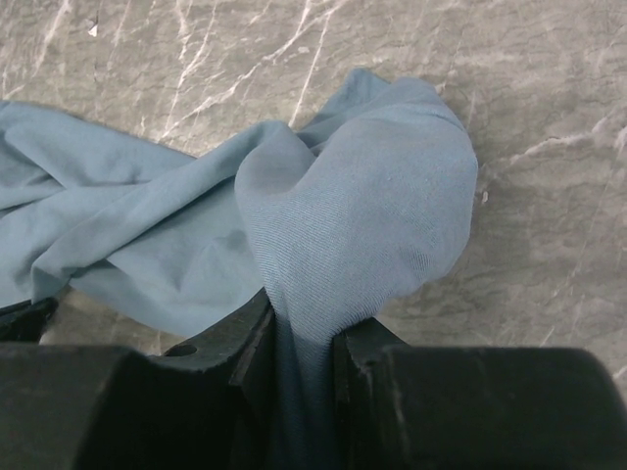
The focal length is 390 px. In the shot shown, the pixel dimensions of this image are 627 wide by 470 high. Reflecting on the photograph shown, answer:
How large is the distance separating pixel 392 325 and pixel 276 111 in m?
0.188

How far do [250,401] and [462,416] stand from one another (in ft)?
0.153

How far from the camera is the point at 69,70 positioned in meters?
0.353

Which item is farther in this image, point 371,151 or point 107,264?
point 107,264

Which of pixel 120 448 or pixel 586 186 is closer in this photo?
pixel 120 448

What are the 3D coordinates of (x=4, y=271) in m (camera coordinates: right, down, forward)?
(-0.295, 0.036, 0.354)

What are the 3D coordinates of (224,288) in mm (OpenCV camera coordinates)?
(-75, 43, 300)

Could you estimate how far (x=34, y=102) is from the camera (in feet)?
1.199

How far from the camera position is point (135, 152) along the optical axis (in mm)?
335

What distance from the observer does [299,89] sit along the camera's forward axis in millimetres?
298

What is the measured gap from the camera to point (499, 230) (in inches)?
10.46

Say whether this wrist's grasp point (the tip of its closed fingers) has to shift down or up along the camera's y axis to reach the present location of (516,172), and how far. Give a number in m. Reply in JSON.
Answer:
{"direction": "up", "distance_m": 0.060}

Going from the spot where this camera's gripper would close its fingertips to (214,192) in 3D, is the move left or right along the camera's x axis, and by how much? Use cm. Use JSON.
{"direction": "left", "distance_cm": 8.1}

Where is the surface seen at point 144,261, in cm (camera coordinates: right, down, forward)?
(-14.5, 2.4, 31.5)

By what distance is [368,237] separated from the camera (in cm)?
11.8

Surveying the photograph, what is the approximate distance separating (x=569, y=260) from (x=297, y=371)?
23.2cm

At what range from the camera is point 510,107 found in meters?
0.260

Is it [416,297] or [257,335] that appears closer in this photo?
[257,335]

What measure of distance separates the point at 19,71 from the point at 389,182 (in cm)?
41.8

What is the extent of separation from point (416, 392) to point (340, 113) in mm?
270

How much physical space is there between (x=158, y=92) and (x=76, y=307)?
0.711ft

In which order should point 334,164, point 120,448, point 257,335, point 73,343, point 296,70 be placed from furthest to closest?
point 73,343, point 296,70, point 334,164, point 257,335, point 120,448

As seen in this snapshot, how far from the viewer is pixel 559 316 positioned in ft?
0.848

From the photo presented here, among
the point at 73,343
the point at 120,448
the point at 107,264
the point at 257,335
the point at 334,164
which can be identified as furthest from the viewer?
the point at 73,343

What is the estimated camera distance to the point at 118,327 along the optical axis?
352 millimetres

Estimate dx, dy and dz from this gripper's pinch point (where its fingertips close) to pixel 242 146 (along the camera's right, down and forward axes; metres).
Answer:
(-0.053, -0.083, 0.136)

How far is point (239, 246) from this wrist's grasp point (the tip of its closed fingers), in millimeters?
160
